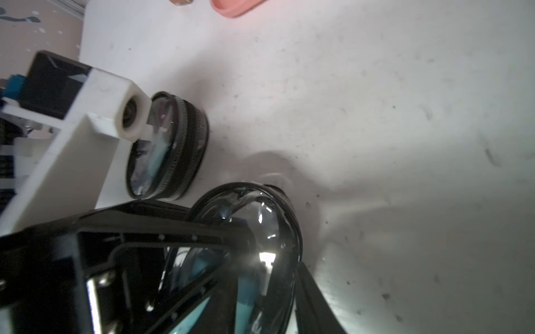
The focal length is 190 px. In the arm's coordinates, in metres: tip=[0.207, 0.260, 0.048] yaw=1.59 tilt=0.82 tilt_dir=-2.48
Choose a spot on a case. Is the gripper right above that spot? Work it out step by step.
Case: at (269, 231)
Where the gripper would land: (277, 265)
Offset right in the image ≈ -0.006 m
Offset up in the image ≈ 0.017 m
Image right, in the arm's axes = (cos(yaw), sin(yaw)) = (cos(1.59), sin(1.59)) = (-0.019, 1.000)
Image up, in the arm's axes = (-sin(yaw), cos(yaw)) = (-1.000, -0.019)
Move = offset right * image right + offset up * image up = -0.006 * (-0.019, 1.000) + 0.017 * (-1.000, -0.019) = (-0.017, -0.006) m
New position = tip + move = (0.207, 0.260) + (-0.017, -0.006) = (0.190, 0.254) m
Length of the move = sqrt((-0.017)^2 + (-0.006)^2) = 0.018 m
Lined up (within 0.02 m)? 0.018 < 0.02, so yes
